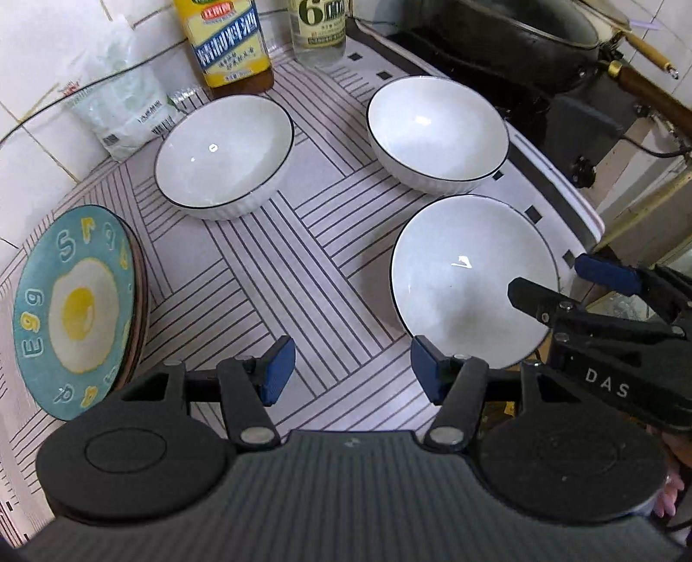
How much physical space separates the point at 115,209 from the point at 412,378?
13.39 inches

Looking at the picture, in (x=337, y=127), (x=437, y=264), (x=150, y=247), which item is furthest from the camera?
(x=337, y=127)

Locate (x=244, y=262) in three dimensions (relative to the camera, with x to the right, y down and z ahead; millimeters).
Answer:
(-86, -4, 257)

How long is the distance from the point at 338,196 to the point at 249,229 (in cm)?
8.2

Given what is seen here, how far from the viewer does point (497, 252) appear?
0.710 feet

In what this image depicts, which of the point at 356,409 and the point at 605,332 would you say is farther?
the point at 356,409

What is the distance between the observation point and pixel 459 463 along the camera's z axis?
0.050 m

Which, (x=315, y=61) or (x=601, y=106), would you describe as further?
(x=601, y=106)

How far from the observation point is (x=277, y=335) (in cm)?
23.7

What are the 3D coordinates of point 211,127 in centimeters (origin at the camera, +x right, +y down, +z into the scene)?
(-12.3, -12.5, 25.2)

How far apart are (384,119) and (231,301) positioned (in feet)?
0.641

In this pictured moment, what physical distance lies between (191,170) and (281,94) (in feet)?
0.472

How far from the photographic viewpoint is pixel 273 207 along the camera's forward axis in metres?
0.272

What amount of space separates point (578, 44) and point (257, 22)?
1.156 feet

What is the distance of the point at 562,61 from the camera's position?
25.0 cm

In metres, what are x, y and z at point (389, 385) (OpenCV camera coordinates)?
(0.031, 0.088, 0.224)

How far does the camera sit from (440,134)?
10.61 inches

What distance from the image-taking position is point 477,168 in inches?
9.67

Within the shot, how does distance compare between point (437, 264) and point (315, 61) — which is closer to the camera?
point (437, 264)

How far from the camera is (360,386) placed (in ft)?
0.736

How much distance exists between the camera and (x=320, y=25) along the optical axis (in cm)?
27.8

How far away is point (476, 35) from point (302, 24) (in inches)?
7.80

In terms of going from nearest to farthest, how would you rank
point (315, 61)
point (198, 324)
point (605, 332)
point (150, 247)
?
1. point (605, 332)
2. point (198, 324)
3. point (150, 247)
4. point (315, 61)
